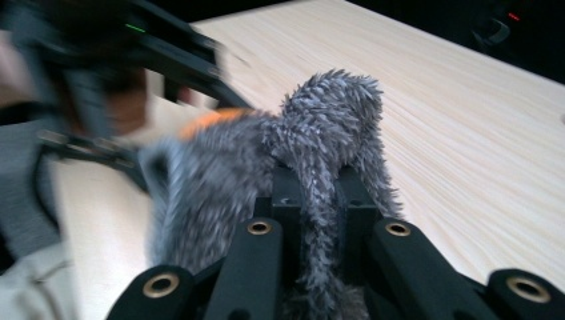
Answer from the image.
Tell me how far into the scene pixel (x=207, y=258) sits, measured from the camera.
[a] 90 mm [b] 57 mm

[a] 90 mm

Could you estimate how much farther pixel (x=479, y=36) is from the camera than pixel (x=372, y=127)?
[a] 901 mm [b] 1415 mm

[b] 1415 mm

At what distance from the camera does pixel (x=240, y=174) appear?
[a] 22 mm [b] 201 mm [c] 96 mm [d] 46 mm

[c] 96 mm

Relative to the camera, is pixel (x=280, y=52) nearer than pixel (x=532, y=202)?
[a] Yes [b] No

[b] No

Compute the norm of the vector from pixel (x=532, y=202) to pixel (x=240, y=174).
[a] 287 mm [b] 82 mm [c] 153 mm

[a] 287 mm

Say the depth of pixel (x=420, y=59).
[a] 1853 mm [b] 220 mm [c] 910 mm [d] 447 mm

[d] 447 mm

